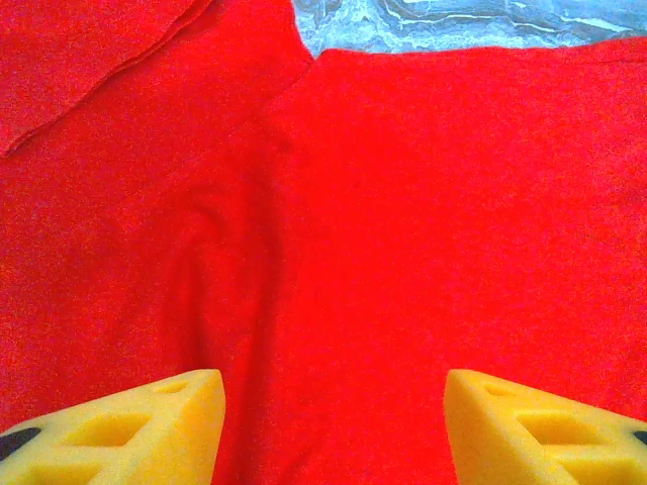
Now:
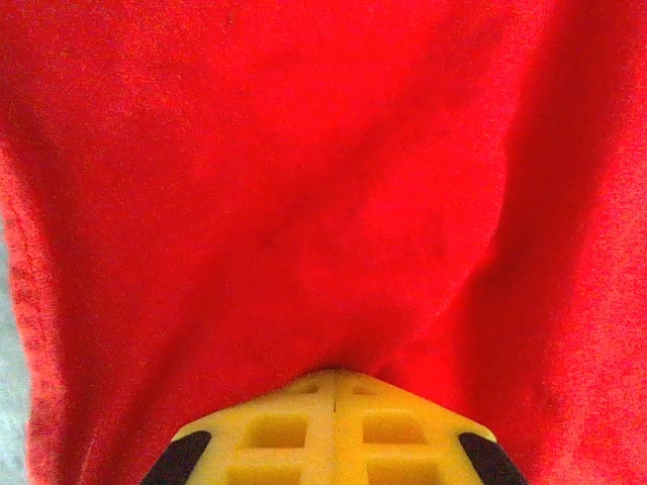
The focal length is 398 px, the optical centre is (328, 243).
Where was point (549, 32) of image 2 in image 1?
[209, 158]
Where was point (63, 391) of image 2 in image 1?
out of view
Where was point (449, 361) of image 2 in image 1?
[188, 332]
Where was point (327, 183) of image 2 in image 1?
[97, 239]
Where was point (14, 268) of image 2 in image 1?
out of view
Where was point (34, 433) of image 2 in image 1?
out of view
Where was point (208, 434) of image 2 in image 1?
on the gripper
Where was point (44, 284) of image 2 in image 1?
out of view
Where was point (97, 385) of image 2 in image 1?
out of view
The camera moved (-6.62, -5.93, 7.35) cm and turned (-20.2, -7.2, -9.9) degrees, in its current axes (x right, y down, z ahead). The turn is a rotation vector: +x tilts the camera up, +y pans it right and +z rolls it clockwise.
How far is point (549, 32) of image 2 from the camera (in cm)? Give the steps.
Match in image 1: (209, 158)
Lens distortion: small
With the camera's turn undone = (209, 158) rotated by (20.2, 7.2, 9.9) degrees = (279, -21)
Disparity in x = 279 − 549 = -270 px
Pixels from centre = 279 − 328 = -49 px
Depth = (focal length × move right − pixels from centre × move ahead) / disparity = (398 × (-6.62) − (-49) × 7.35) / (-270) = (-2634.76 − (-360.15)) / (-270) = -2274.61 / (-270) = 8.4 cm
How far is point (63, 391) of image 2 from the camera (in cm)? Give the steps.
Match in image 1: out of view, so can't triangulate
Estimated depth ≈ 8.3 cm
